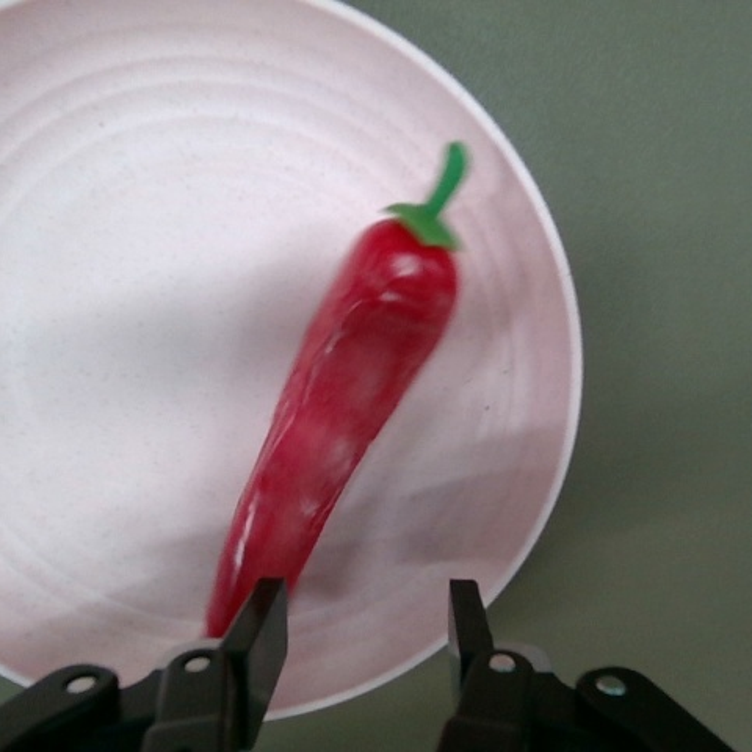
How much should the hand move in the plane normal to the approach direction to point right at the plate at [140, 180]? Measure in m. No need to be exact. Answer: 0.06 m left, then 0.12 m up
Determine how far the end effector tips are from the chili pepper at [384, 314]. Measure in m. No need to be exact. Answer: 0.08 m
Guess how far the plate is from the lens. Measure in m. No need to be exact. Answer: 0.16 m
